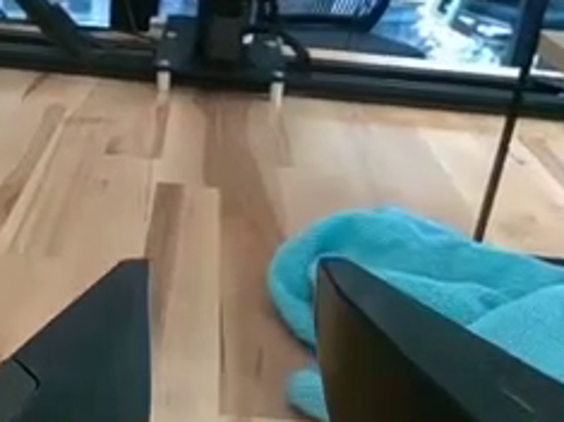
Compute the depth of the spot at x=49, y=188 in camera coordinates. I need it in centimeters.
approx. 51 centimeters
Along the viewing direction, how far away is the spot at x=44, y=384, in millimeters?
approx. 65 millimeters
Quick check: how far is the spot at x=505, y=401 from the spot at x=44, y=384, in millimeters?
approx. 39 millimeters
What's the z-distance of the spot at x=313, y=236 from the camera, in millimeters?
approx. 422 millimeters
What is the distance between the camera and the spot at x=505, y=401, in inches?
approx. 3 inches
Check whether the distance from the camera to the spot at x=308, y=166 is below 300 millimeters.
no
